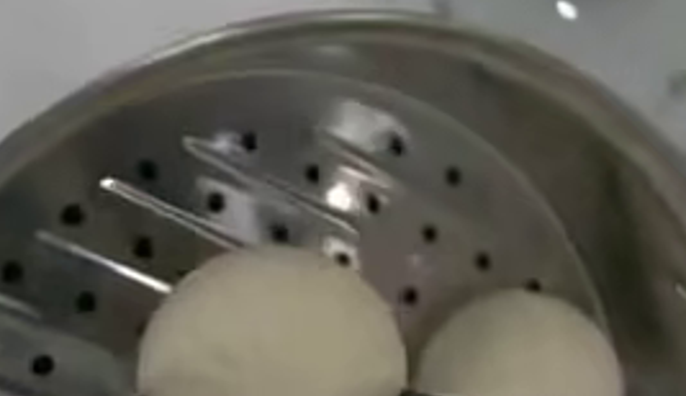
Is the perforated tray at pixel (x=57, y=379) less than 20 cm from the camera? True or false? -> false
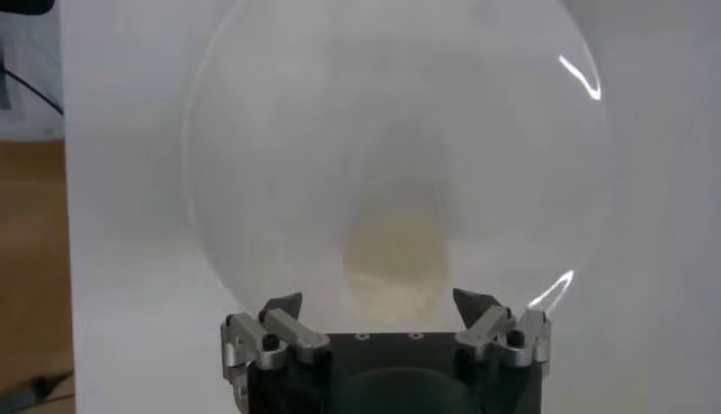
Is the baozi at pixel (x=391, y=264) less than 50 cm from the camera? True or false? -> true
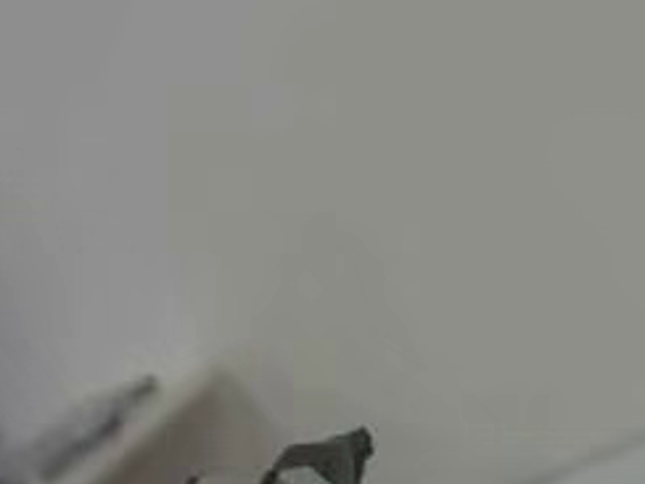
Is point (x=397, y=109) less than 30 cm from the camera? True or false? -> false
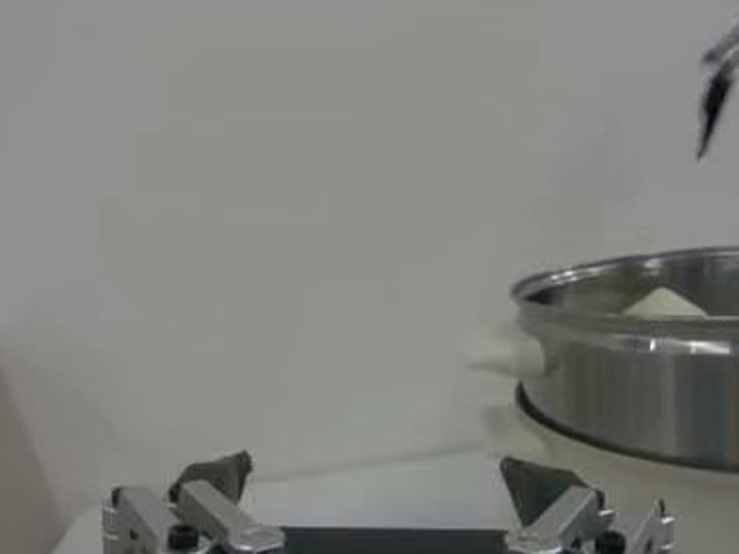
Is point (x=627, y=434) less than 20 cm from the camera? True or false? -> false
